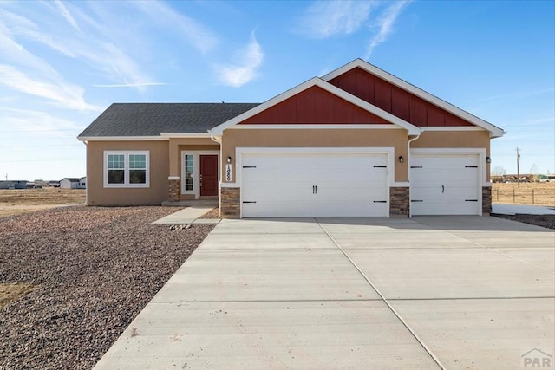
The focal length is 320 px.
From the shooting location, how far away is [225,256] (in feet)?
19.9

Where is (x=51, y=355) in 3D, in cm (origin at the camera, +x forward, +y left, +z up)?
(282, 196, -148)

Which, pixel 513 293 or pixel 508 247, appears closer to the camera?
pixel 513 293

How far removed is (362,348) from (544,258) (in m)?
5.05

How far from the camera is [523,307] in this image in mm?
3826

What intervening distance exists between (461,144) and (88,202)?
53.7ft

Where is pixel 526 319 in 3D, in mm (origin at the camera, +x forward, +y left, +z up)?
(3527, -2712, -1462)

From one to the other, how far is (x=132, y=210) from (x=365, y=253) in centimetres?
1057

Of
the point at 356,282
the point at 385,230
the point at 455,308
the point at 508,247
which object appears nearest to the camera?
the point at 455,308

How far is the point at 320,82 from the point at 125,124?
1087cm

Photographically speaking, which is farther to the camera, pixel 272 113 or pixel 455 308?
pixel 272 113

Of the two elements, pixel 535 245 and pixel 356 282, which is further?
pixel 535 245

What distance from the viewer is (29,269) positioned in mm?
5340

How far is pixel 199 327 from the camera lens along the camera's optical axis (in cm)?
336

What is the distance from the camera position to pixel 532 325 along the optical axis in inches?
134

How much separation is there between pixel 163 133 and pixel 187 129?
3.72 ft

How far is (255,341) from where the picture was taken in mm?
3096

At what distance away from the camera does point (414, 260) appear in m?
5.79

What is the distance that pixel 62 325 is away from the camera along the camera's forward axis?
3.35 m

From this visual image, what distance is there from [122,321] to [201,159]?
12.9m

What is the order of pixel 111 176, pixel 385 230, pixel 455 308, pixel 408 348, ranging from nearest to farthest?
pixel 408 348 → pixel 455 308 → pixel 385 230 → pixel 111 176

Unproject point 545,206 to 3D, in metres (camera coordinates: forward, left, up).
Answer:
(15.73, -12.97, -1.05)

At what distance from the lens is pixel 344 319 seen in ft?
11.6
